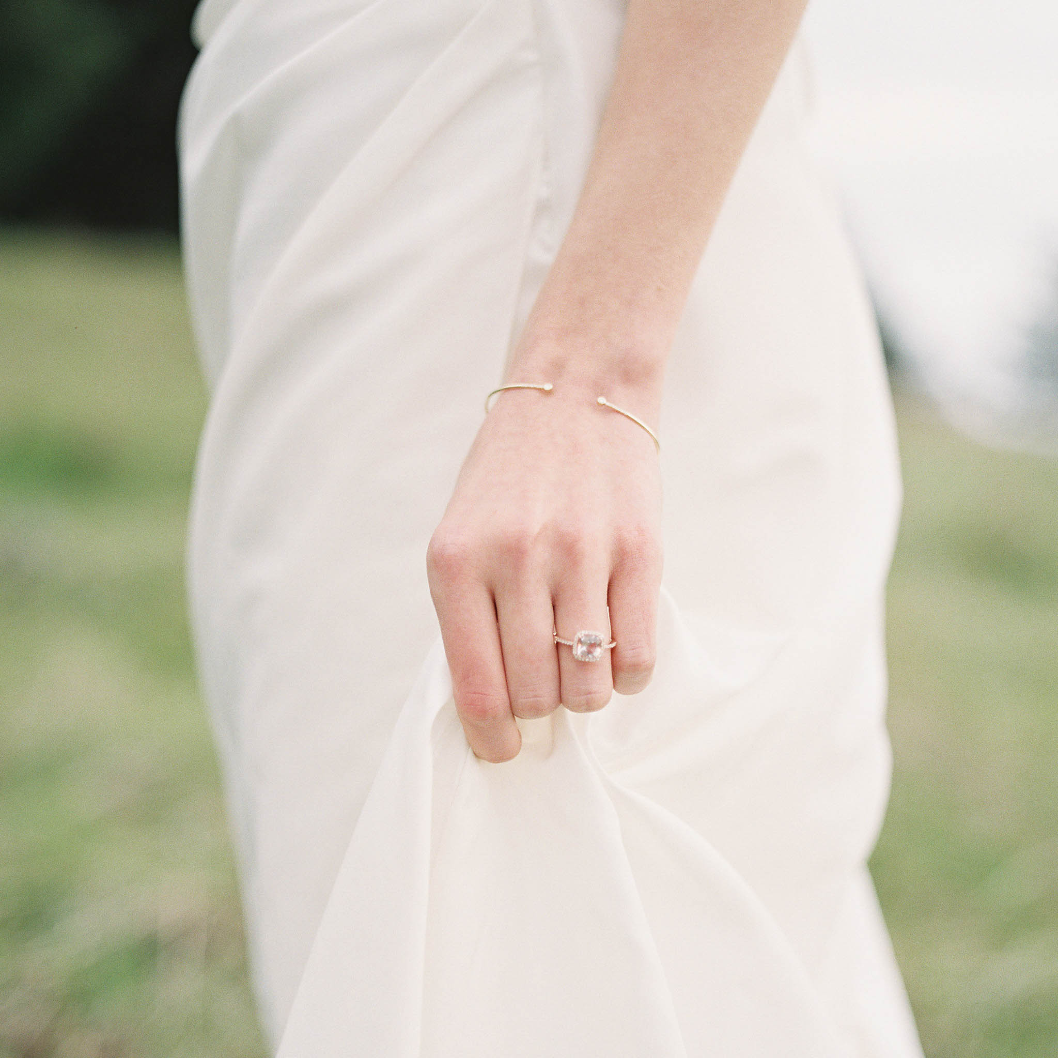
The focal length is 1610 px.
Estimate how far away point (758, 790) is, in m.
0.59
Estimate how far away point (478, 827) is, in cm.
52.6
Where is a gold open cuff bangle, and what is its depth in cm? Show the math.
Position in the image: (550, 386)
Edges: (497, 386), (656, 435)
Size in pixels = √((656 − 497)² + (435 − 386)²) = 166 px
Real size ≈ 5.6 cm
Distance = focal length × real size ÷ size in pixels = 1610 × 5.6 ÷ 166 = 54.3 cm
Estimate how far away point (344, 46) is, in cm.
64.1
